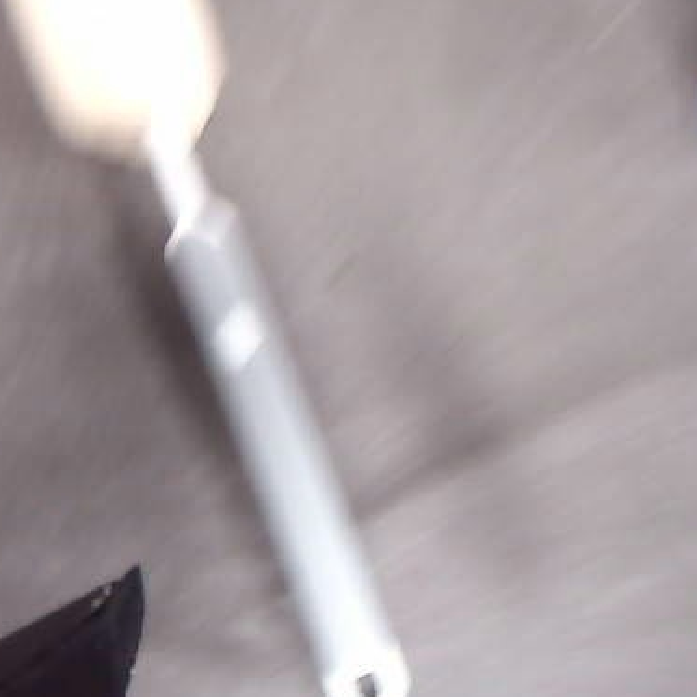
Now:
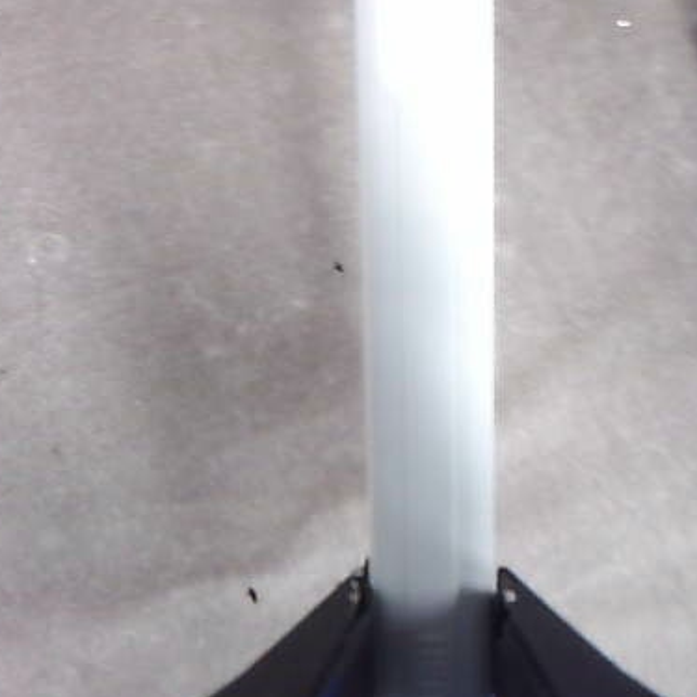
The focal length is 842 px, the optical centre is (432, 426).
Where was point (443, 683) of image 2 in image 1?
moved
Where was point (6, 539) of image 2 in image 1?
[9, 565]
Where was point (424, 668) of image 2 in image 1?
moved
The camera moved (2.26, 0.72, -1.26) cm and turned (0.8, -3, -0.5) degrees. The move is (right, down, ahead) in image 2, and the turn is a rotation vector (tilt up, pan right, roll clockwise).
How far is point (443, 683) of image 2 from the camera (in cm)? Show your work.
In image 1: it moved, so can't triangulate
Depth by eye ≈ 11.6 cm
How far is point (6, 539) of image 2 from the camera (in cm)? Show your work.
In image 1: (9, 565)
Lens distortion: small
With the camera's turn undone = (9, 565) rotated by (-0.8, 3, 0.5) degrees = (61, 570)
Disparity in x = 61 − 6 = 55 px
Pixels from centre = 61 − 432 = -371 px
Depth = (focal length × move right − pixels from centre × move ahead) ÷ disparity = (842 × 2.26 − (-371) × (-1.26)) ÷ 55 = (1902.92 − 467.46) ÷ 55 = 1435.46 ÷ 55 = 26.1 cm
